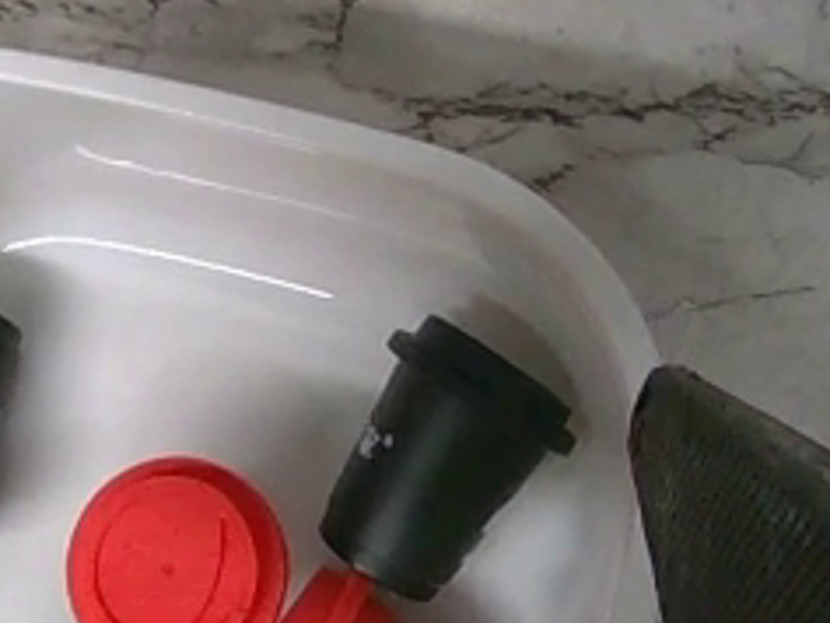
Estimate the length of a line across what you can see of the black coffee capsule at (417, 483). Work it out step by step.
Actual size: about 4.2 cm
Opposite edges: (359, 567), (504, 361)
Size in the image = sqrt((504 - 359)^2 + (567 - 361)^2) = 252 px
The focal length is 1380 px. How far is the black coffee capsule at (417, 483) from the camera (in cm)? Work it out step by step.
Depth = focal length * actual size / size in the image = 1380 * 4.2 / 252 = 23.0 cm
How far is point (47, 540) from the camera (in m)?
0.266
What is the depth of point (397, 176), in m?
0.208
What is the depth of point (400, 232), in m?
0.237
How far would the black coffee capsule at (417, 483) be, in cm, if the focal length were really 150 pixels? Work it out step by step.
Depth = focal length * actual size / size in the image = 150 * 4.2 / 252 = 2.5 cm
